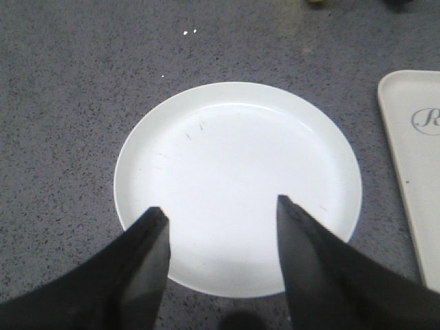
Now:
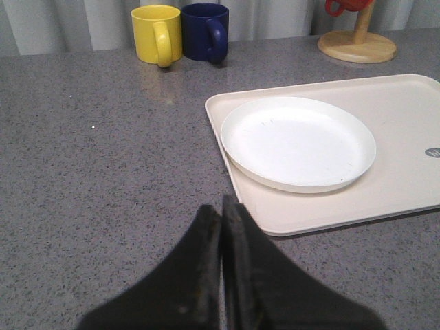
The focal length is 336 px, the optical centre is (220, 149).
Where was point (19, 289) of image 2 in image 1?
out of view
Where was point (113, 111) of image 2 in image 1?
[238, 69]
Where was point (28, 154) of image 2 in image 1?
[126, 123]
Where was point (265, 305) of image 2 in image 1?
on the gripper
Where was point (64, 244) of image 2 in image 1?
hidden
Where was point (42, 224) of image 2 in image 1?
hidden
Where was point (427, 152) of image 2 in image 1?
out of view
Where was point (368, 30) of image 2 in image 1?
out of view
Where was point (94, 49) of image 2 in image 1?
out of view
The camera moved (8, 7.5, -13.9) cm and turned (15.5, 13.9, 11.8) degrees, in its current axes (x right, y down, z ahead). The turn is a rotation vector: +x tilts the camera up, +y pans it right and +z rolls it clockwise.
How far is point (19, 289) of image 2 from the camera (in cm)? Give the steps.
Match in image 1: out of view, so can't triangulate
Depth ≈ 27.3 cm
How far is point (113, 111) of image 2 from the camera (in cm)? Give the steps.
Match in image 1: (238, 69)
Lens distortion: small
Corrected for the turn = (238, 69) rotated by (-15.5, -13.9, -11.8) degrees = (149, 167)
Parallax in y = 167 - 111 = 56 px
Pixels from centre = 167 - 149 = 18 px
Depth = (focal length × move down - pixels from centre × move ahead) / parallax = (336 × 7.5 - 18 × (-13.9)) / 56 = (2520 - (-250.2)) / 56 = 2770.2 / 56 = 49.5 cm
